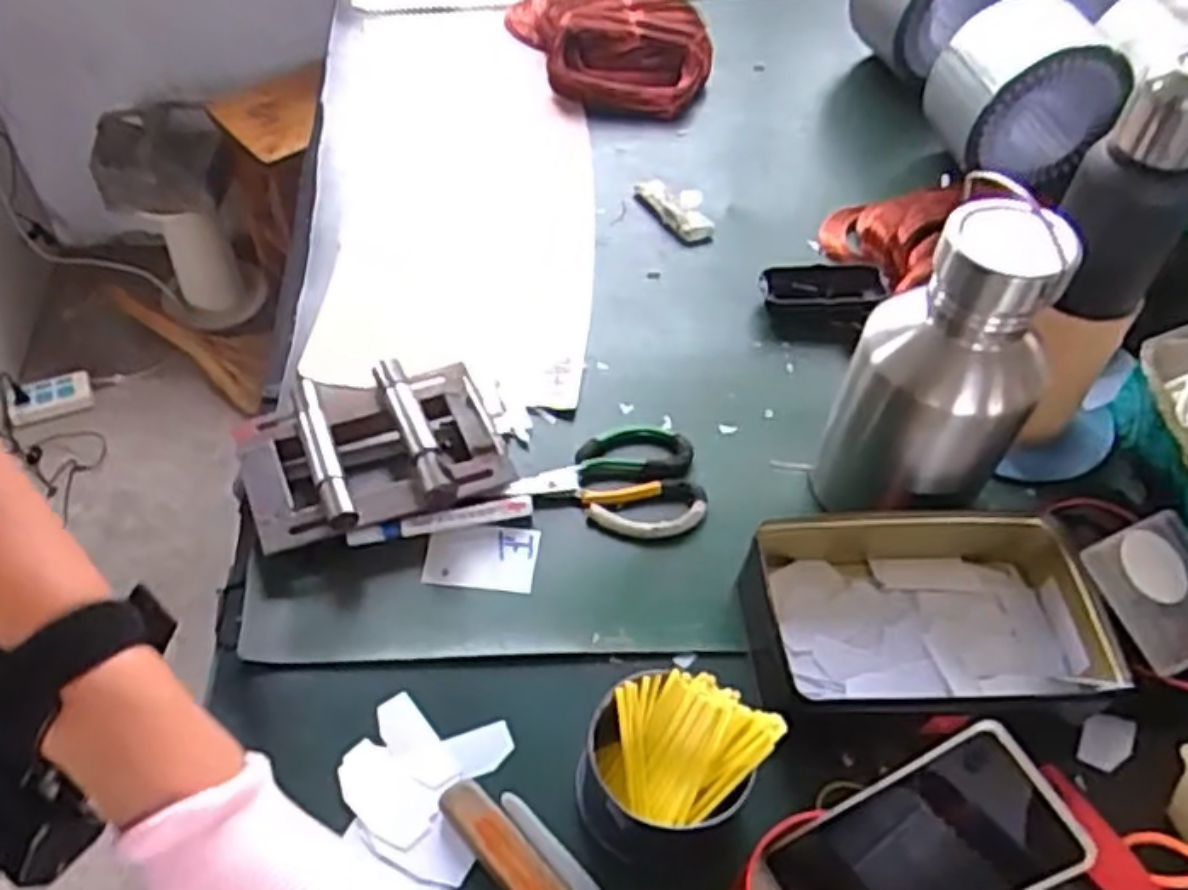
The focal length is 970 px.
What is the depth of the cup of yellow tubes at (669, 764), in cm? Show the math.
Opposite edges: (712, 675), (606, 848)
Real size ≈ 12.3 cm
Size in pixels = √((712 - 606)² + (848 - 675)²) = 203 px
Depth = focal length · real size / size in pixels = 970 · 12.3 / 203 = 58.8 cm
